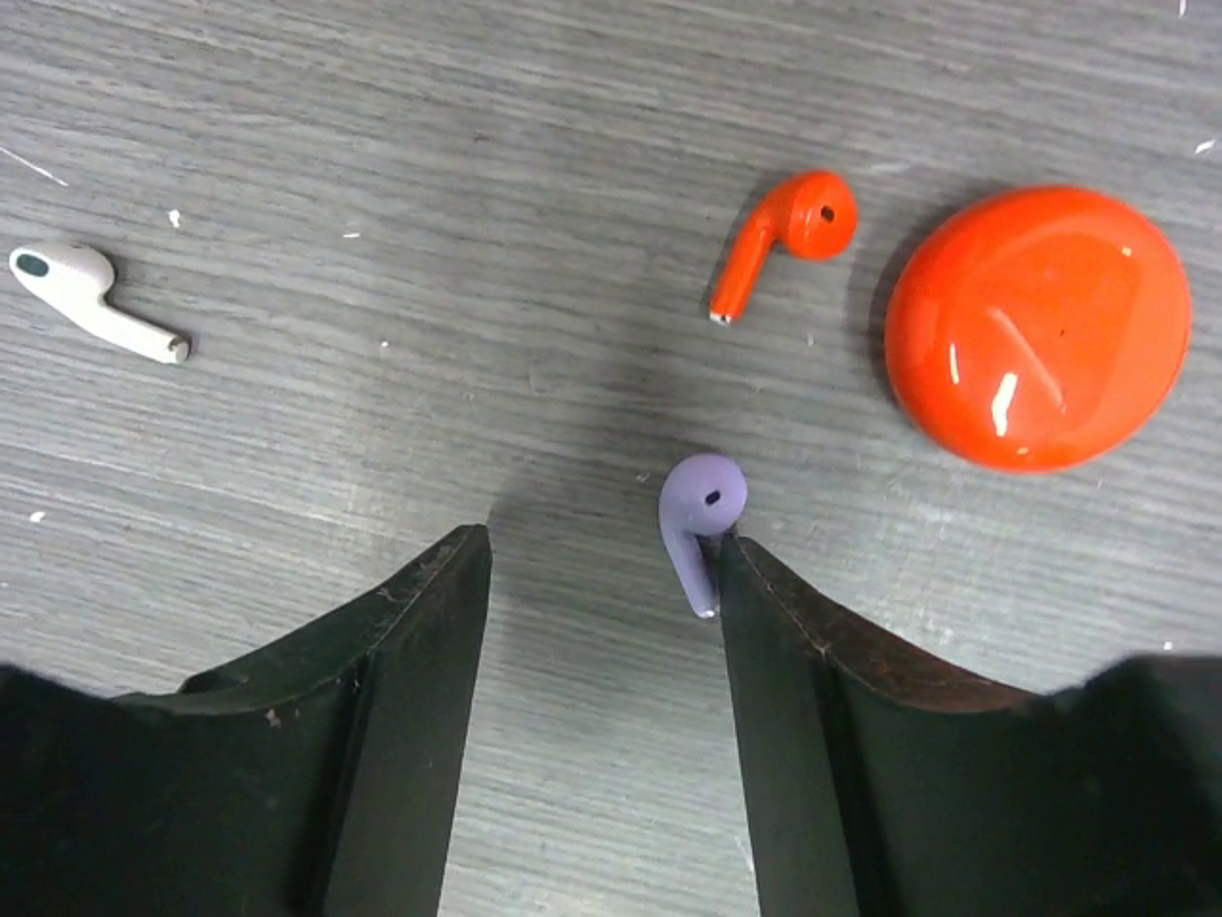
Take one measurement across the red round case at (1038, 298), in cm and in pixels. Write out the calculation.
True size: about 4.7 cm
Edge pixels: (1038, 188), (1038, 470)
Size in the image = 470 - 188 = 282 px
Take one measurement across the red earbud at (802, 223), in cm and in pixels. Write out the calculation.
True size: about 2.7 cm
Edge pixels: (718, 277), (850, 193)
Size in the image = sqrt((850 - 718)^2 + (277 - 193)^2) = 156 px
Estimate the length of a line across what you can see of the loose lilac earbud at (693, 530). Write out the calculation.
True size: about 2.7 cm
Edge pixels: (680, 582), (714, 455)
Size in the image = sqrt((714 - 680)^2 + (582 - 455)^2) = 131 px
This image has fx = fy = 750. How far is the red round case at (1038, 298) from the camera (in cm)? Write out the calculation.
Distance = focal length * true size / size in the image = 750 * 4.7 / 282 = 12.5 cm
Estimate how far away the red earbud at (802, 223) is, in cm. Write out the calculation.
Distance = focal length * true size / size in the image = 750 * 2.7 / 156 = 13.0 cm
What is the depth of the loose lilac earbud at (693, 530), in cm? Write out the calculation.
Distance = focal length * true size / size in the image = 750 * 2.7 / 131 = 15.5 cm
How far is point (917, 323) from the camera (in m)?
0.126
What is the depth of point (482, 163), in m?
0.143
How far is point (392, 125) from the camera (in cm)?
14.2
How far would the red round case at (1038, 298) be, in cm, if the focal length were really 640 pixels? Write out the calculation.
Distance = focal length * true size / size in the image = 640 * 4.7 / 282 = 10.7 cm
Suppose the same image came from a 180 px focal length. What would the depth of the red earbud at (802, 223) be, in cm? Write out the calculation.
Distance = focal length * true size / size in the image = 180 * 2.7 / 156 = 3.1 cm
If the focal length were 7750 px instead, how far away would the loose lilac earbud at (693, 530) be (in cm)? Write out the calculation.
Distance = focal length * true size / size in the image = 7750 * 2.7 / 131 = 159.7 cm
